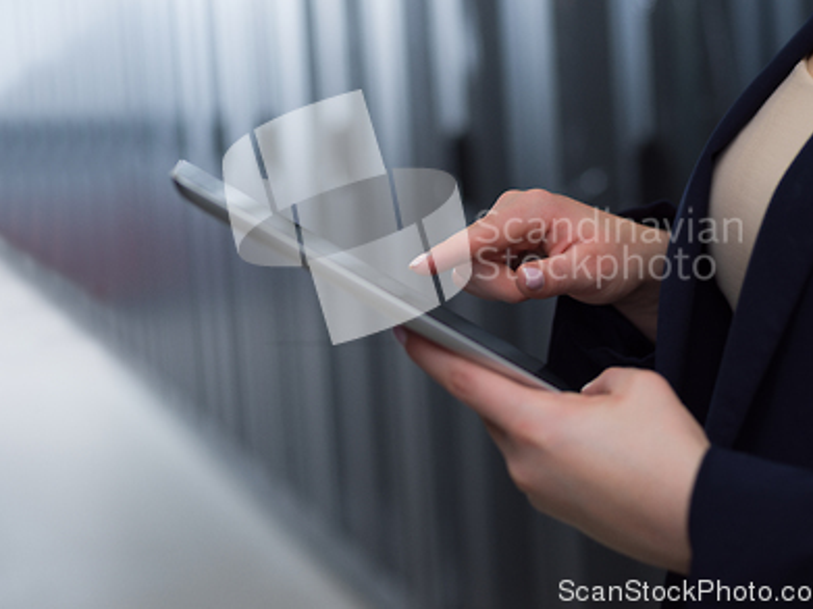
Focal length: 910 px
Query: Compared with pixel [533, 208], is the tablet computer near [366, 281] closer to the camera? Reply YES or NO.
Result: YES
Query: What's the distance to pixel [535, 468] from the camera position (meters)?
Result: approximately 0.454 m
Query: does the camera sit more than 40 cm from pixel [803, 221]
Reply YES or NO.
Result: YES
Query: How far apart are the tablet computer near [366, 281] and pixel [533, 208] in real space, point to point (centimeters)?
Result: approximately 24.8 cm
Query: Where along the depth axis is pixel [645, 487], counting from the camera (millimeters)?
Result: approximately 433 mm
